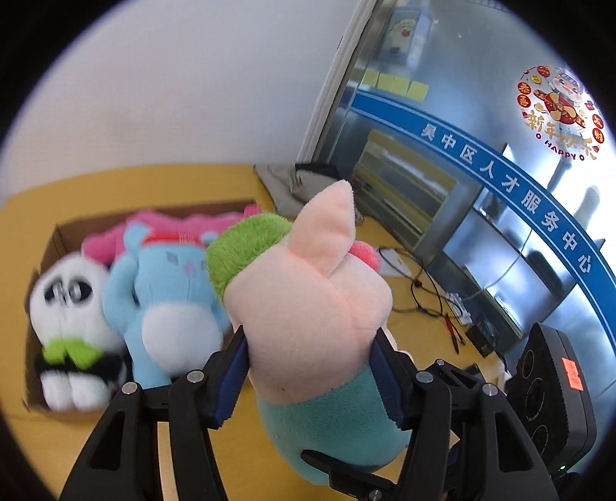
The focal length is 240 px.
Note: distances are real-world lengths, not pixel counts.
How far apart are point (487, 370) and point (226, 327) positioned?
2.041 ft

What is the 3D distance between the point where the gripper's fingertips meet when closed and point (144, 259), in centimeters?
18.9

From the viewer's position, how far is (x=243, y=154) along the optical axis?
0.817 meters

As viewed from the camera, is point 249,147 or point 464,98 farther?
point 249,147

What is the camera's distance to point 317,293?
9.4cm

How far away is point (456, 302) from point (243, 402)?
60.1 cm

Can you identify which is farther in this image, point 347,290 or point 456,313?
point 456,313

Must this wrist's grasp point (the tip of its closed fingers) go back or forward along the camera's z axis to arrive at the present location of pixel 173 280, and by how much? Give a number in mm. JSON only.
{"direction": "forward", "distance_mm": 71}

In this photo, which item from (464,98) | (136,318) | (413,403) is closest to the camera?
(413,403)

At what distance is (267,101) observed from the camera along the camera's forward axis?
699 millimetres

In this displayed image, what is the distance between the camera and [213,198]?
594 millimetres

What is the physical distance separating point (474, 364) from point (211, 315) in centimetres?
54.6

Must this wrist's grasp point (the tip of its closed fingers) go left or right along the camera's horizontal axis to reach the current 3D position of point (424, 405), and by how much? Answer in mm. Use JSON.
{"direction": "right", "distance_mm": 35}

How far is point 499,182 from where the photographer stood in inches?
17.77

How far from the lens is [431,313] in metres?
0.530

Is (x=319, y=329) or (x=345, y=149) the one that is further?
(x=345, y=149)

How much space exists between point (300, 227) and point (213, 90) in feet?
2.629

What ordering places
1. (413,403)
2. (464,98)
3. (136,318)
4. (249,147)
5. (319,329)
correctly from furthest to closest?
(249,147) > (464,98) > (136,318) > (319,329) > (413,403)

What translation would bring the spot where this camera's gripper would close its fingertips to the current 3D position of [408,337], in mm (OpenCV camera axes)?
(210, 112, 321)

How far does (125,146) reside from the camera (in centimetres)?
53.4

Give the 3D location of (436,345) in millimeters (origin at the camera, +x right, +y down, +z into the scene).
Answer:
(289, 177, 457)

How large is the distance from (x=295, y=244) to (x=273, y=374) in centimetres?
5.8

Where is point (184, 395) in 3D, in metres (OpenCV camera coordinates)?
(-0.040, 0.041, 0.060)

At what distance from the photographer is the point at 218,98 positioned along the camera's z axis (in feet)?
1.981

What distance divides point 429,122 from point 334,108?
418 mm

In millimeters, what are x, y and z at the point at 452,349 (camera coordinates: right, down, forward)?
(343, 196, 461)

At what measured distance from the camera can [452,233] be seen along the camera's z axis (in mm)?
619
